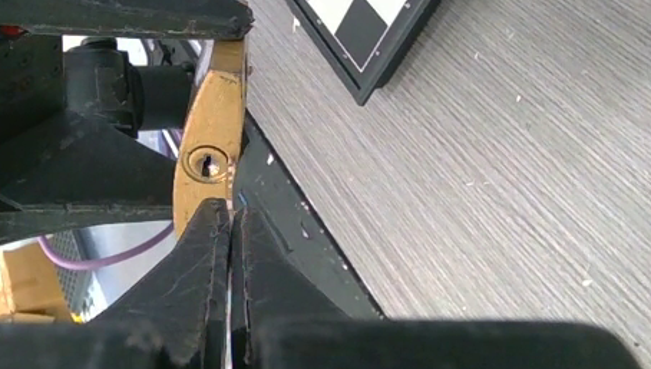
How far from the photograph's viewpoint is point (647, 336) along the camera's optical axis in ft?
0.979

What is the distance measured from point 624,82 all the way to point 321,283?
0.260 metres

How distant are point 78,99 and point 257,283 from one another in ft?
1.518

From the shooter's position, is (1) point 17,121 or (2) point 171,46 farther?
(2) point 171,46

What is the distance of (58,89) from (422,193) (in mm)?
231

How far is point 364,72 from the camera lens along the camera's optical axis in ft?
1.265

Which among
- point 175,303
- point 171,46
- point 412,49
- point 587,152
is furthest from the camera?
point 171,46

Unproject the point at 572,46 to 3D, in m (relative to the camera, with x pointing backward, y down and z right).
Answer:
(-0.306, -0.066, 0.116)

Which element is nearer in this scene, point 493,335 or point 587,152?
point 493,335

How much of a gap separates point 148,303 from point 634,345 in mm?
279

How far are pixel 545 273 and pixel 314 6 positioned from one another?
0.218 m

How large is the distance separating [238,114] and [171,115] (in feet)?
1.368

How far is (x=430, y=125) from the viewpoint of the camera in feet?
1.238

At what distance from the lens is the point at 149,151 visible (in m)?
0.229

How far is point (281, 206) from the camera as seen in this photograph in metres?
0.505

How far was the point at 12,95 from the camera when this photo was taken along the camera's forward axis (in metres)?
0.208

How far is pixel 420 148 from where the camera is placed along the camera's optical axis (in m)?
0.386

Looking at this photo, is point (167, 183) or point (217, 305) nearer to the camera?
point (217, 305)

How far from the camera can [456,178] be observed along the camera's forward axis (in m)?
0.369

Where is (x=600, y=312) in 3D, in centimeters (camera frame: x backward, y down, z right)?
(-31.3, 5.9, 12.7)

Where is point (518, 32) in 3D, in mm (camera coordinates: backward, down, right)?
(-326, -78, 97)

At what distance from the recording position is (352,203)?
0.440 m

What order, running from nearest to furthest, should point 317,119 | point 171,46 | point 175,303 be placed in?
1. point 175,303
2. point 317,119
3. point 171,46
